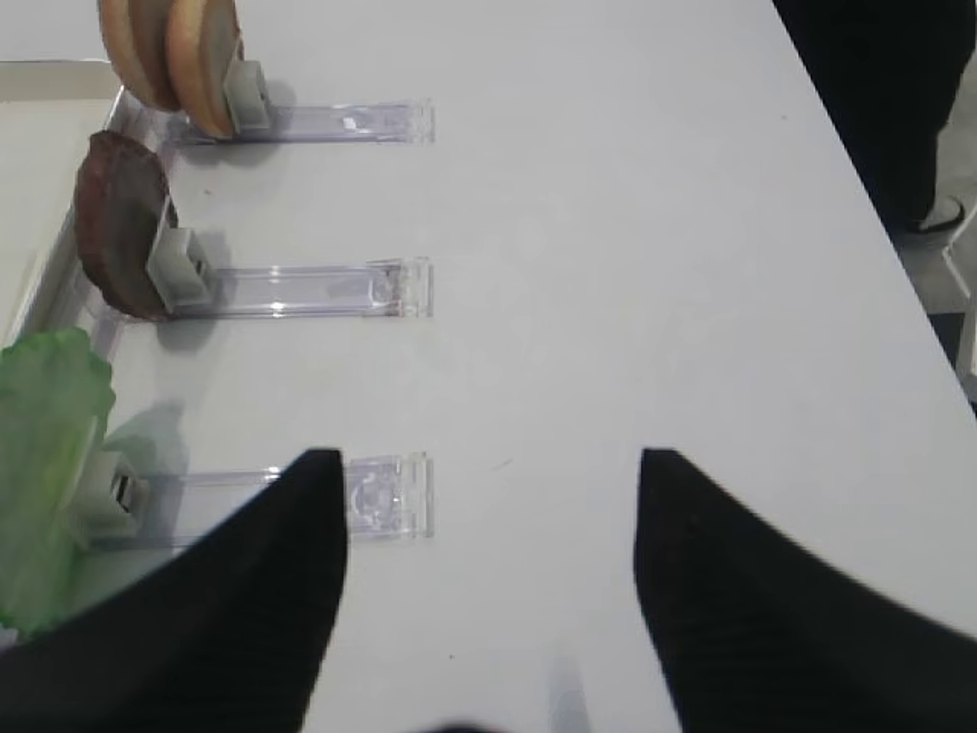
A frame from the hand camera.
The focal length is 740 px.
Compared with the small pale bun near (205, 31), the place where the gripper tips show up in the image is lower.
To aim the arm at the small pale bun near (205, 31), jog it 0.158 m to the left and 0.075 m up.
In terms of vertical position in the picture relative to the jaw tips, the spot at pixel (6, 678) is further down.
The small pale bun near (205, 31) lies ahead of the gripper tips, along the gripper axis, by 0.352 m.
